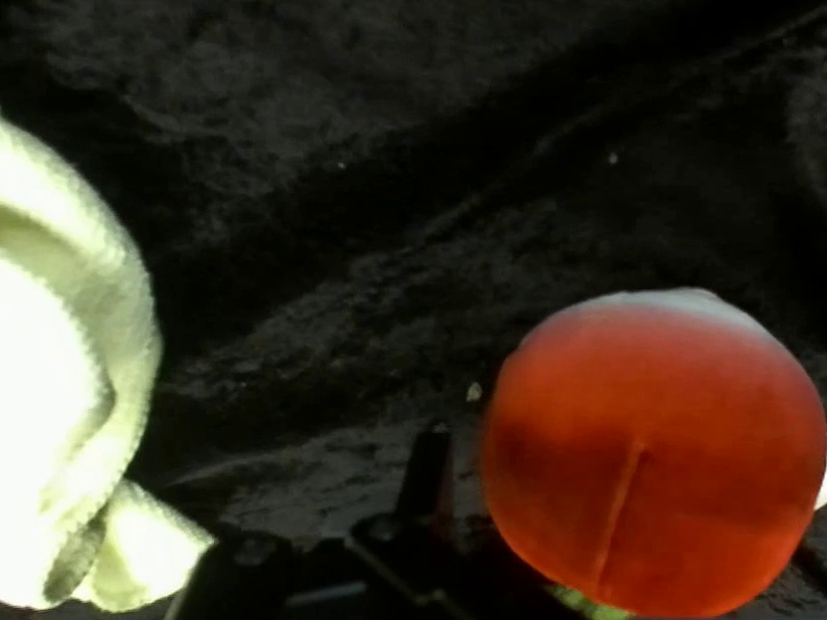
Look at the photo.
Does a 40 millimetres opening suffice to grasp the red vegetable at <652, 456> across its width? no
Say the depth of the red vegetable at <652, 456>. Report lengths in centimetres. 14.2 centimetres
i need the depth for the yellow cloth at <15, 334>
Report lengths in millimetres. 137 millimetres
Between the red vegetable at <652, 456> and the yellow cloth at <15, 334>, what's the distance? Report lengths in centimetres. 12.3 centimetres
